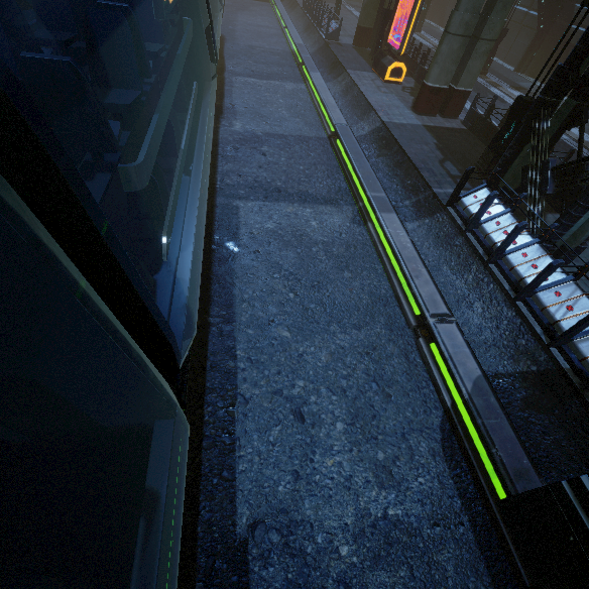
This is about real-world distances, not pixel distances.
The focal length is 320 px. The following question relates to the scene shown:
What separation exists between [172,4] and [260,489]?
693cm

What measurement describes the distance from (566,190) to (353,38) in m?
21.8

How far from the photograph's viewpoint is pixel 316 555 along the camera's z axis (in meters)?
4.93

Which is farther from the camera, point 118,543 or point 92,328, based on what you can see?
point 118,543

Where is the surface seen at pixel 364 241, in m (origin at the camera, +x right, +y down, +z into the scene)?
(2.12, -1.63, 9.84)

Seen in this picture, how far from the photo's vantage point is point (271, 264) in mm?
8611

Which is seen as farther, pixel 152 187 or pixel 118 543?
pixel 152 187

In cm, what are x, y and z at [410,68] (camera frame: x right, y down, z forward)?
(678, -1326, 1858)

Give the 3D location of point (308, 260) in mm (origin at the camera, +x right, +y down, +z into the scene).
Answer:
(363, -953, 8922)

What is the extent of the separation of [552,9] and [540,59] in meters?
2.70

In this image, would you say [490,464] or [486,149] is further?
[486,149]

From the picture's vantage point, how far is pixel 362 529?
5.22 m

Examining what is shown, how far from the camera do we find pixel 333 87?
17.8 metres

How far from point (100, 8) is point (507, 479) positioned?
27.6ft

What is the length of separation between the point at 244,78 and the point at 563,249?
17.3 meters

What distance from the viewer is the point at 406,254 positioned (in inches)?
338

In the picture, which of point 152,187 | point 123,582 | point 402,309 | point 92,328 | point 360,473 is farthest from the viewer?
point 402,309

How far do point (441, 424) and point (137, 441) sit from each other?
5.68 meters

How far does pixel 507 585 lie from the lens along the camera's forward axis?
508 centimetres

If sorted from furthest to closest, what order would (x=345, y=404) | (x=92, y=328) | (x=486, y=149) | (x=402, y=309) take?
1. (x=486, y=149)
2. (x=402, y=309)
3. (x=345, y=404)
4. (x=92, y=328)

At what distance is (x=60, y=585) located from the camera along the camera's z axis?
2041mm

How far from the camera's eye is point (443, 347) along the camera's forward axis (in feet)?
22.4

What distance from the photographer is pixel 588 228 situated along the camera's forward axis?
773 cm
